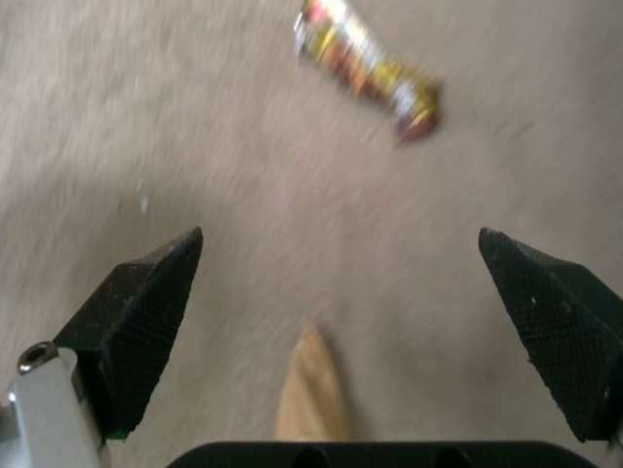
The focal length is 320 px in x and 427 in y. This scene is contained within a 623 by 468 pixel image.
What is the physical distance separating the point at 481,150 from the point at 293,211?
21.6 centimetres

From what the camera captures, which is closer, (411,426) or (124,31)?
(411,426)

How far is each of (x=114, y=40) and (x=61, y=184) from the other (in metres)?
0.190

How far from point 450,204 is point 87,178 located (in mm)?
482

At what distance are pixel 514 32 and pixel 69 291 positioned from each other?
0.598 meters

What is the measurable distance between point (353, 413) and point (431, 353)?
88 mm

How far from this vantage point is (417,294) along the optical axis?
324 millimetres

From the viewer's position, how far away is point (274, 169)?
0.390m

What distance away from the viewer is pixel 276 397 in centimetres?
32.5

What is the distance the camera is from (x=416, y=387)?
0.996 feet

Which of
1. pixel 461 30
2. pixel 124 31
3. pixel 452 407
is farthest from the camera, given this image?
pixel 124 31

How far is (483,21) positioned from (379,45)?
126 mm

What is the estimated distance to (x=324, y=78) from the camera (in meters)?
0.409

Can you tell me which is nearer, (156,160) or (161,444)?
(161,444)

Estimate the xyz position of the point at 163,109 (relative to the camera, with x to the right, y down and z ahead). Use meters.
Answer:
(-0.213, -0.133, 0.448)

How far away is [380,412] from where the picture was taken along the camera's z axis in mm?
304

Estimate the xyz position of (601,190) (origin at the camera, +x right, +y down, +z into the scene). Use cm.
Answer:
(28.9, -3.3, 31.5)

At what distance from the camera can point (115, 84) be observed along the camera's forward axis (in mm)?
478

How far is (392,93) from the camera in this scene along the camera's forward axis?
1.242ft

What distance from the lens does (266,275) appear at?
35.9 centimetres

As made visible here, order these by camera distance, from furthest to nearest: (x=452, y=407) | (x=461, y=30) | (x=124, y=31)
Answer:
(x=124, y=31) → (x=461, y=30) → (x=452, y=407)

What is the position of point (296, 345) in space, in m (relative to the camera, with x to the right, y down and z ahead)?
(-0.018, 0.088, 0.333)

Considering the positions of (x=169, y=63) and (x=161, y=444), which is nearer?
(x=161, y=444)
